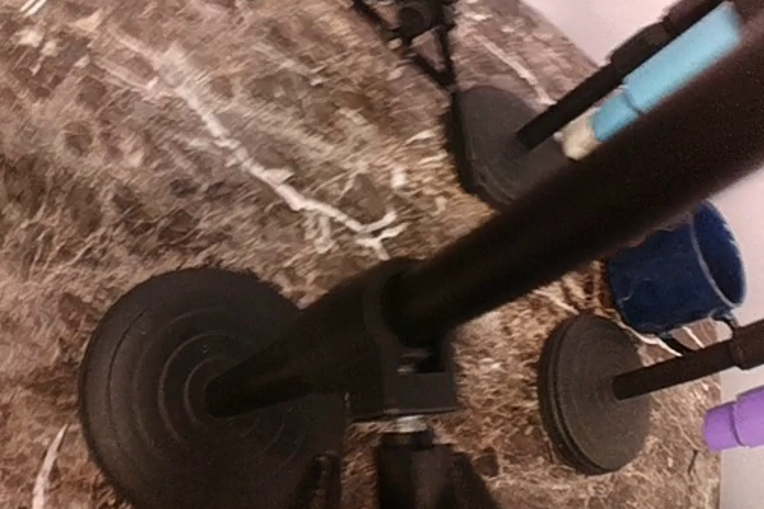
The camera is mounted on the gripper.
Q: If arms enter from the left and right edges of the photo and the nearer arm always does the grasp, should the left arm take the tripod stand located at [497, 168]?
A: no
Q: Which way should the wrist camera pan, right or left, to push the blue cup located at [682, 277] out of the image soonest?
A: left
